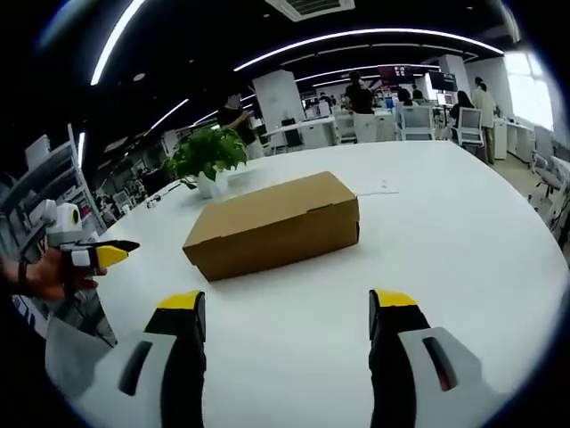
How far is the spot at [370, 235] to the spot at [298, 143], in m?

around 4.779 m

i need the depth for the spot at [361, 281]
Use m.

around 0.243 m

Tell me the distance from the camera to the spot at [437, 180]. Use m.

around 0.404 m

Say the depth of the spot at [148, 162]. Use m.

around 4.707 m

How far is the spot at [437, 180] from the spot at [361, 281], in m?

around 0.410 m

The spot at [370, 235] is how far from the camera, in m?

around 0.320 m

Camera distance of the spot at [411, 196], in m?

around 0.382 m

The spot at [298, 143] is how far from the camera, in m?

around 4.729 m

